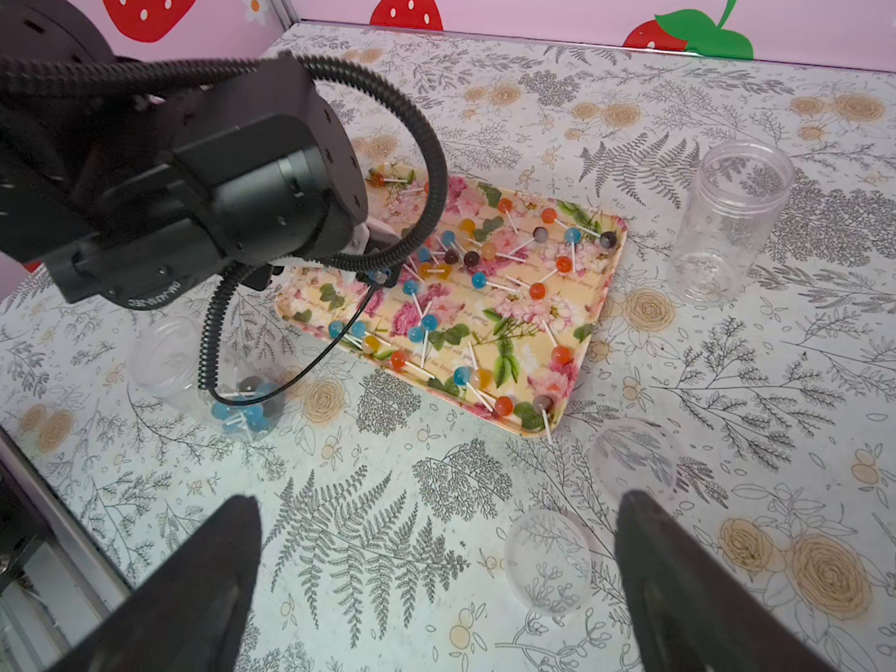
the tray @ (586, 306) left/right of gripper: Right
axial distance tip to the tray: 268 millimetres
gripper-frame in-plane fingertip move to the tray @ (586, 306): Right: 129 millimetres, then down: 109 millimetres
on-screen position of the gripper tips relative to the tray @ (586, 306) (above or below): Below
